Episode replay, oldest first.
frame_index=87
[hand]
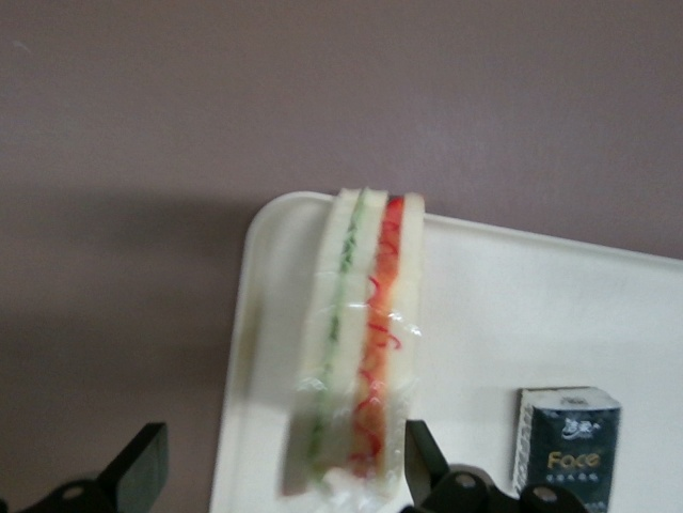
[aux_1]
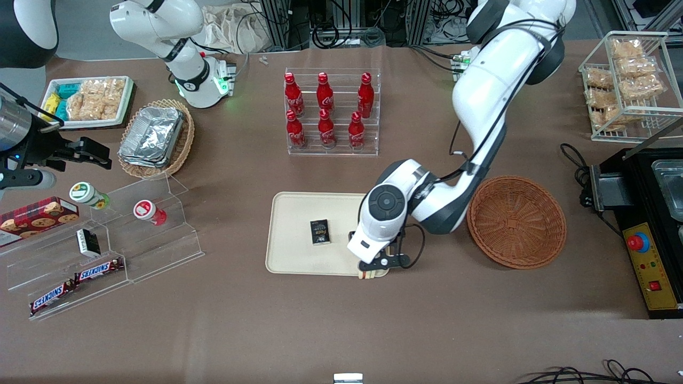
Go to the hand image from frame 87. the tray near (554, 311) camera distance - 25.9 cm
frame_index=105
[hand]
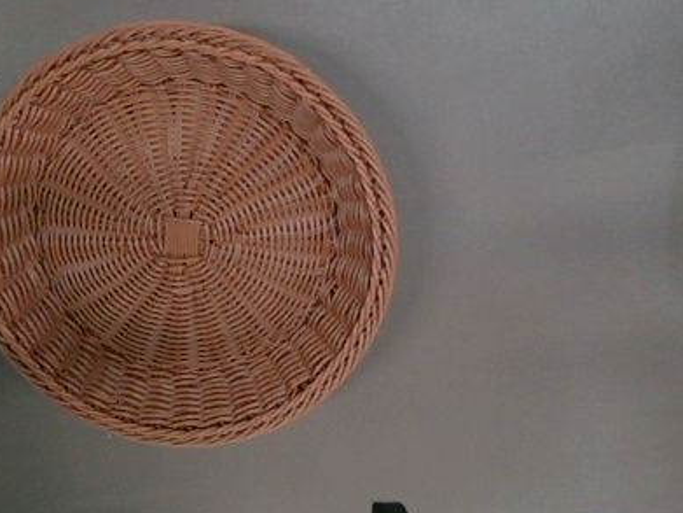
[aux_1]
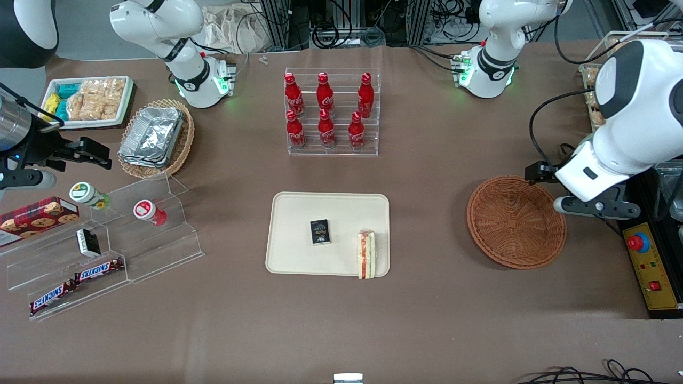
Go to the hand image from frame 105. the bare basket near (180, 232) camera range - 48.8 cm
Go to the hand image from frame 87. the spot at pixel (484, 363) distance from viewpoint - 26.2 cm
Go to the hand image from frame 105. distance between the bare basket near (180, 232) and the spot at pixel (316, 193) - 10.4 cm
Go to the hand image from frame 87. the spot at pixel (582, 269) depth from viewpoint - 25.7 cm
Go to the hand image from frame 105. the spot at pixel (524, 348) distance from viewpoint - 53.9 cm
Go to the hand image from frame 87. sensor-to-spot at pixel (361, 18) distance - 23.3 cm
